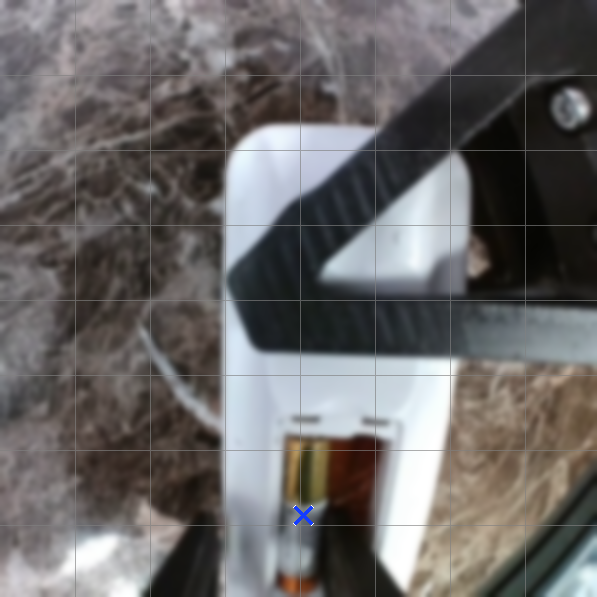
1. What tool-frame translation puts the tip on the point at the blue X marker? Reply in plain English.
Move the gripper 7 millimeters right, 13 millimeters up and 7 millimeters back.
